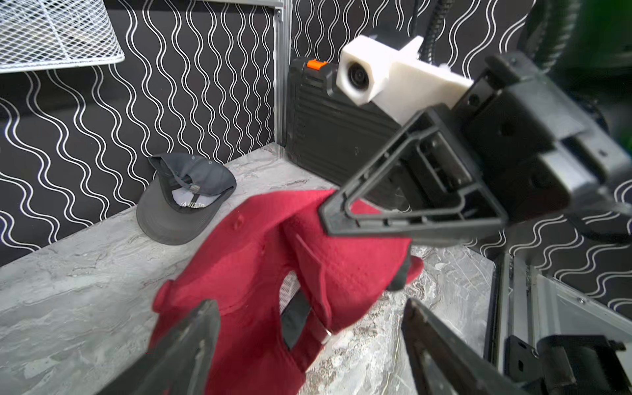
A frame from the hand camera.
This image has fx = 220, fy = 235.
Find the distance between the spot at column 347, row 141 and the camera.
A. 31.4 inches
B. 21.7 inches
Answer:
B. 21.7 inches
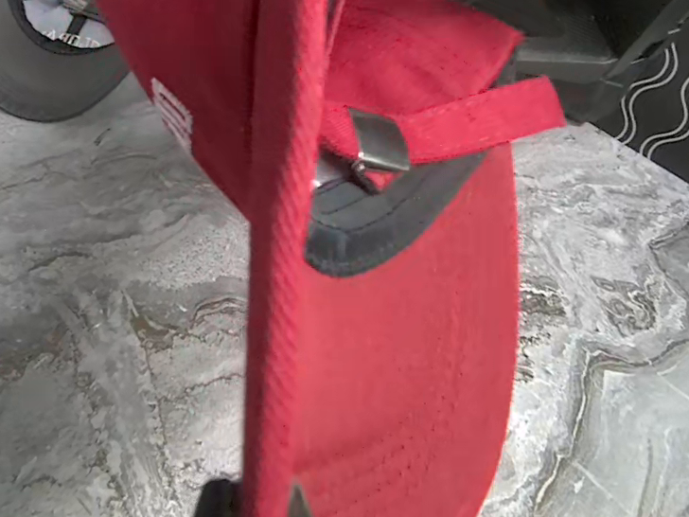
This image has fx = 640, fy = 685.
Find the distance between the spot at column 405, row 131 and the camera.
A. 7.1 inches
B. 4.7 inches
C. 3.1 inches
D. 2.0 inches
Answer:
A. 7.1 inches
